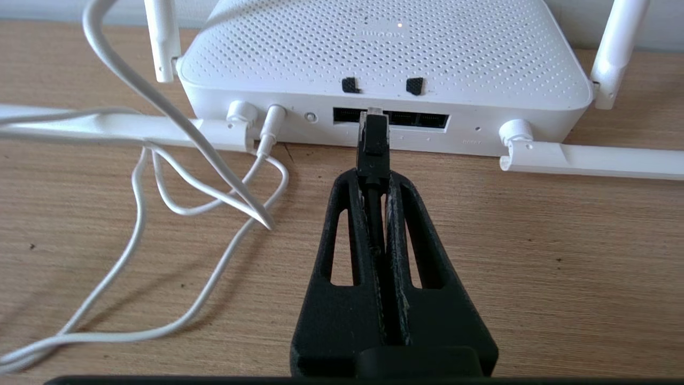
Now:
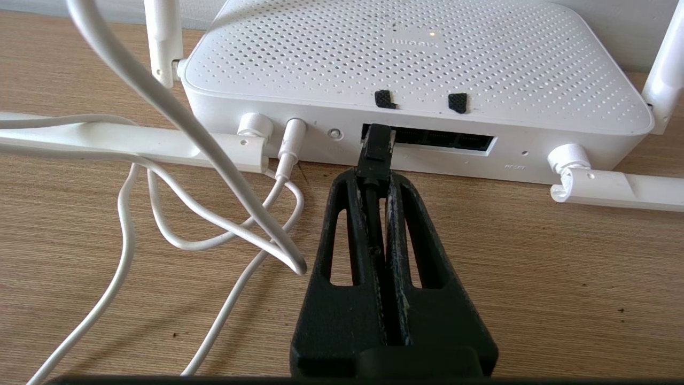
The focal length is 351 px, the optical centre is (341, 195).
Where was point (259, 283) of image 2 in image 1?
[251, 244]
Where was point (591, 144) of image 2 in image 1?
[535, 119]
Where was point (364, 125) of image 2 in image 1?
[335, 109]
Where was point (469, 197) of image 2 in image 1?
[432, 169]
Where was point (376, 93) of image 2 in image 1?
[343, 80]
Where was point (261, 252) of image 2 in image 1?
[250, 219]
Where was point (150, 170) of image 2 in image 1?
[155, 152]
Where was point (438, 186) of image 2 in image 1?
[408, 160]
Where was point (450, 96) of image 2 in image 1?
[408, 80]
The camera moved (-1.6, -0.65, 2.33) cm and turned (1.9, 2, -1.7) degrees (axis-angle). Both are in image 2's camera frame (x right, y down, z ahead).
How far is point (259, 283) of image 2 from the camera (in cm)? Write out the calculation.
Match in image 1: (251, 244)
Lens distortion: small
Without the rotation = (251, 244) rotated by (-1.9, -2, 1.7) degrees = (236, 254)
Shift in y = 254 - 283 = -29 px
Pixels from centre = 254 - 195 = 59 px
Depth = (focal length × move down - pixels from centre × move ahead) / shift = (351 × (-0.65) - 59 × 2.33) / (-29) = (-228.15 - 137.47) / (-29) = -365.62 / (-29) = 12.6 cm
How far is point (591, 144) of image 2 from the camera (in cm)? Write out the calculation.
Match in image 1: (535, 119)
Lens distortion: small
Without the rotation = (535, 119) rotated by (-1.9, -2, 1.7) degrees = (520, 138)
Shift in x = 520 - 591 = -71 px
Pixels from centre = 520 - 341 = 179 px
Depth = (focal length × move right - pixels from centre × move ahead) / shift = (351 × (-1.6) - 179 × 2.33) / (-71) = (-561.6 - 417.07) / (-71) = -978.67 / (-71) = 13.8 cm
